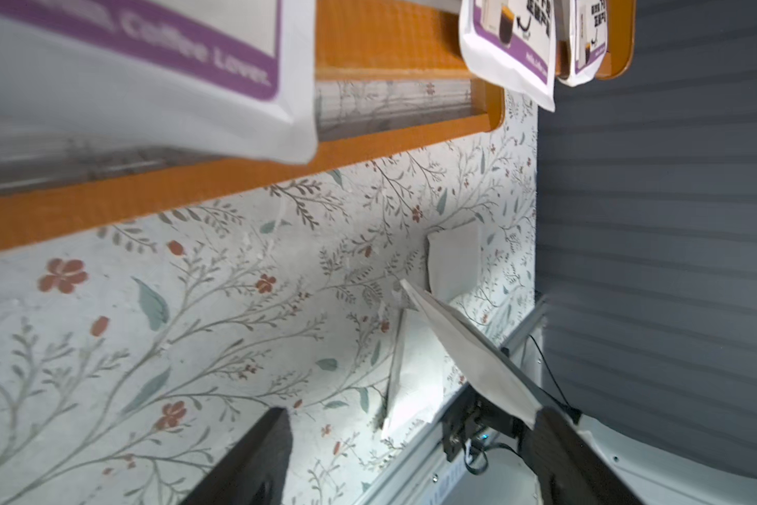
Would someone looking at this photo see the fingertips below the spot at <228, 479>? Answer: no
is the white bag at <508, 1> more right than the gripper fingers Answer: yes
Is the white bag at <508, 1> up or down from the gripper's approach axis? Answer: up
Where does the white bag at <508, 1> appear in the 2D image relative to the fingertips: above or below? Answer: above
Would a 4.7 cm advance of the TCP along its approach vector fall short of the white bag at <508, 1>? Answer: yes
